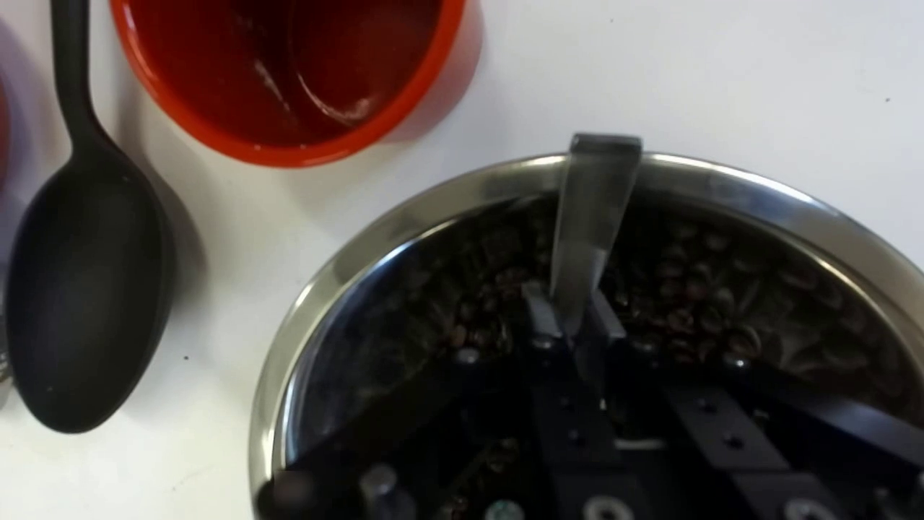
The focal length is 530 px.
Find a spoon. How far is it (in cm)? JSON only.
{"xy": [91, 264], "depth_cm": 21.7}
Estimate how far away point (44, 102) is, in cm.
23.5
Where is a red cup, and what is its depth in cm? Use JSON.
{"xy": [293, 80], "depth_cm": 20.6}
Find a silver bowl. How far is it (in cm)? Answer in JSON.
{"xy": [748, 273], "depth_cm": 15.8}
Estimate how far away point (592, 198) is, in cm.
13.5
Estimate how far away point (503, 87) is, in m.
0.200
